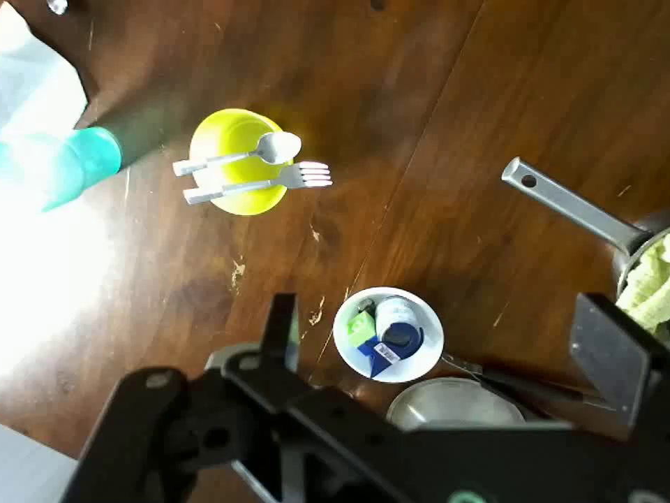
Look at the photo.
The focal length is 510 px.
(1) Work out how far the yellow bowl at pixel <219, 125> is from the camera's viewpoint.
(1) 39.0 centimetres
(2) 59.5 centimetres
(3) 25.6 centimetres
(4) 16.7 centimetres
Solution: 2
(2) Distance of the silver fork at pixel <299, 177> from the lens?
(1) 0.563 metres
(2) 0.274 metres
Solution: 1
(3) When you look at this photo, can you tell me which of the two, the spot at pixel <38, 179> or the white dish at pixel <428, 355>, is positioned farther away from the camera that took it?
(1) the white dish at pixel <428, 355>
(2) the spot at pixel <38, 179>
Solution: 1
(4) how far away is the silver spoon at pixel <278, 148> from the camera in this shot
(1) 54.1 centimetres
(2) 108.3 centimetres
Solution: 1
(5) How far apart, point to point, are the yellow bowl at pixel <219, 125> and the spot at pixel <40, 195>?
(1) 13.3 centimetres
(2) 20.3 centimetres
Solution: 2
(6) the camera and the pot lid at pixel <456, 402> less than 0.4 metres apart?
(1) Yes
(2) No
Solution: 2
